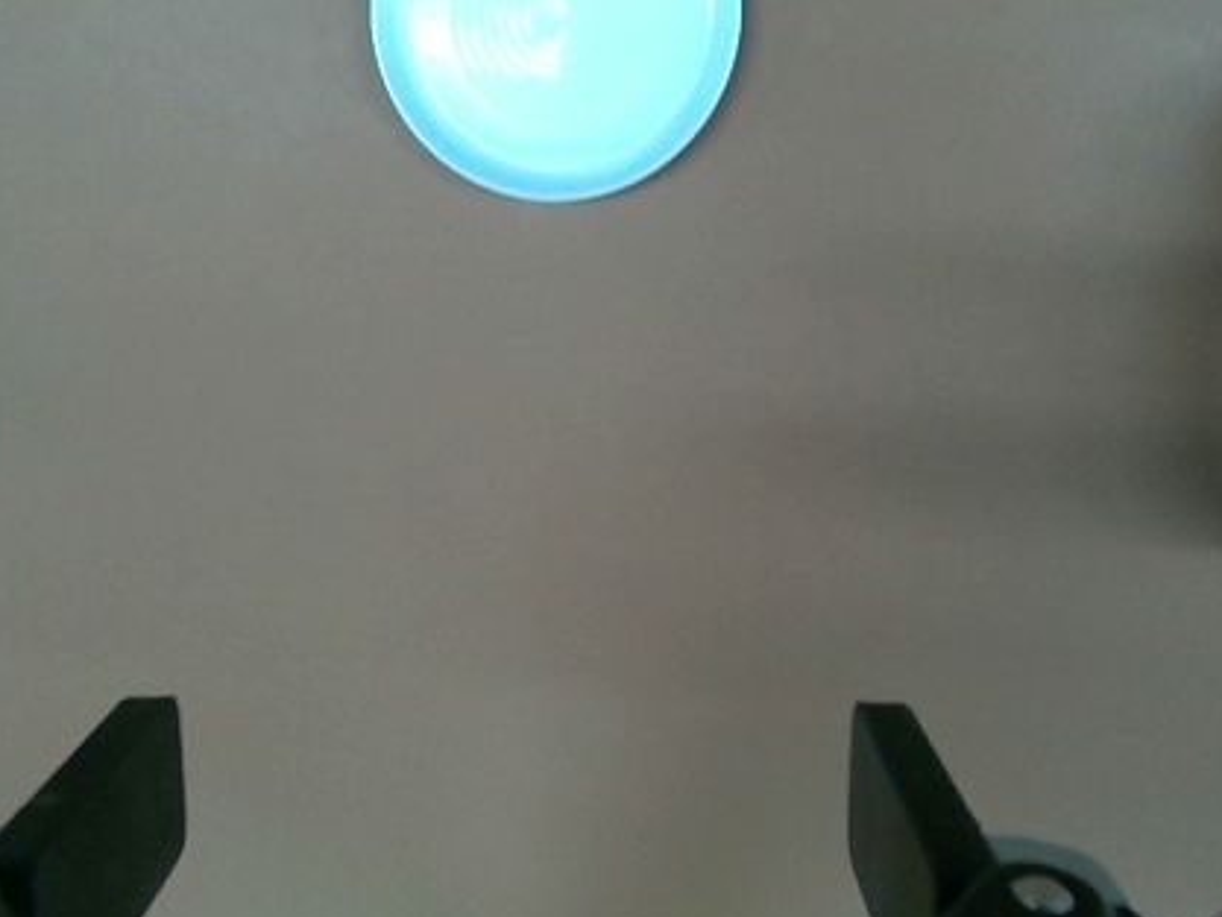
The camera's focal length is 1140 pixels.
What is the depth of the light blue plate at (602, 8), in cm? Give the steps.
Actual size ≈ 18.3 cm
Edge pixels: (373, 8), (739, 8)
Apparent size = 739 - 373 = 366 px
Depth = focal length × actual size / apparent size = 1140 × 18.3 / 366 = 57.0 cm
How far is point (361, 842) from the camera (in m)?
0.670
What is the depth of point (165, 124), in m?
0.604
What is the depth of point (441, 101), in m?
0.581
